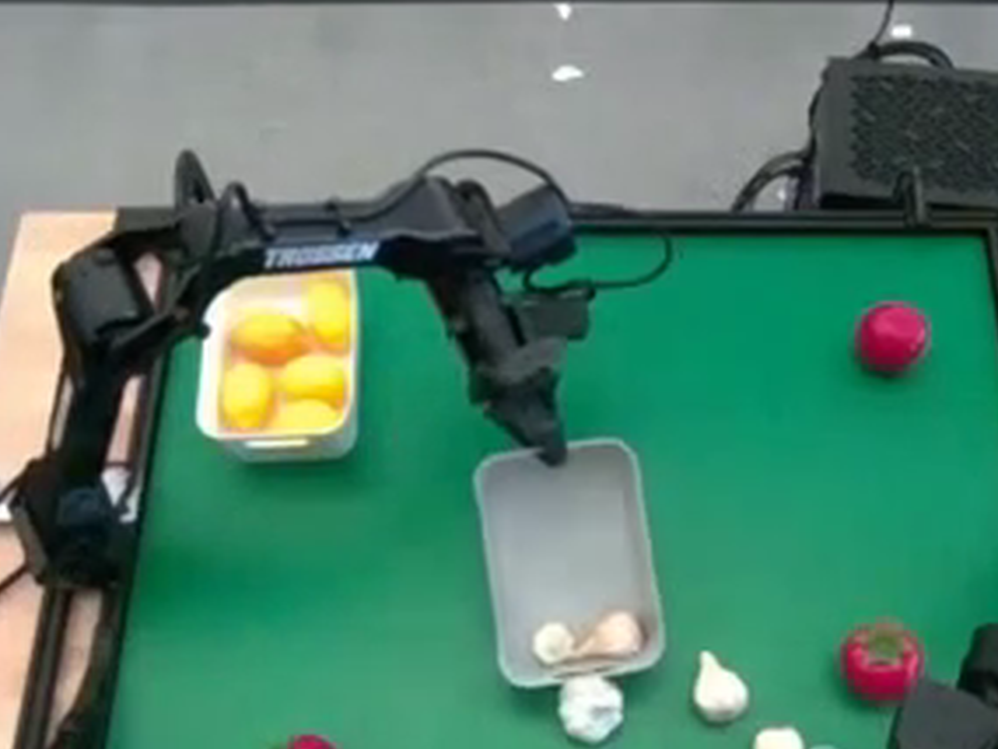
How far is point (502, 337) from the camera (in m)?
0.92
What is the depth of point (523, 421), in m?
0.91
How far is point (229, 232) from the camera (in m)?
0.75
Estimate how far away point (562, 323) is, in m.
0.93
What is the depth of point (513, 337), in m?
0.92
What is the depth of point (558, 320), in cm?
93.1
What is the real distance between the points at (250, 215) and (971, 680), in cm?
57.8
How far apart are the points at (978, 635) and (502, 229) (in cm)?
47.2
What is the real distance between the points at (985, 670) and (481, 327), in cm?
45.6
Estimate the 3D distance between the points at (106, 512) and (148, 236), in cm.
27.6
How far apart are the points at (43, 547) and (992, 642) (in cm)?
72.9
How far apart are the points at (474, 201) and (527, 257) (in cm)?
6.3
